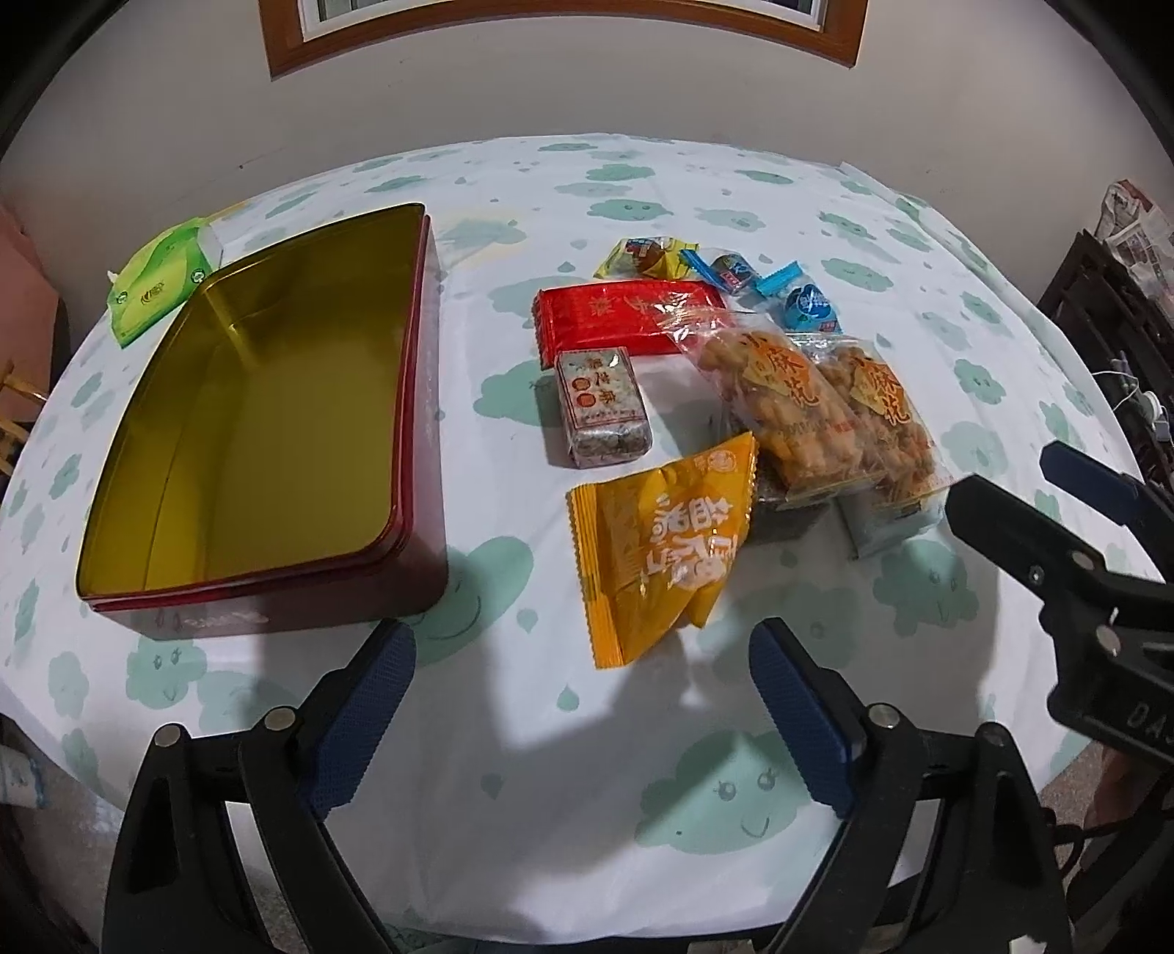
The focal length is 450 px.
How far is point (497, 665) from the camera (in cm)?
14.5
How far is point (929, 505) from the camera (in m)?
0.156
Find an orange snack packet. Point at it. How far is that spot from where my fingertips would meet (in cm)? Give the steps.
Where the fingertips would meet: pixel (583, 616), depth ≈ 13.1 cm
Orange snack packet: pixel (658, 538), depth ≈ 13.4 cm
Forward = object depth − fingertip depth = 13.4 − 13.1 = 0.3 cm
Right of the fingertips ≈ 2.2 cm
Down from the fingertips ≈ -2.3 cm
Distance = √(forward² + right² + down²) = √(0.3² + 2.2² + (-2.3)²) = 3.2 cm
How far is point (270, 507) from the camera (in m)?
0.172
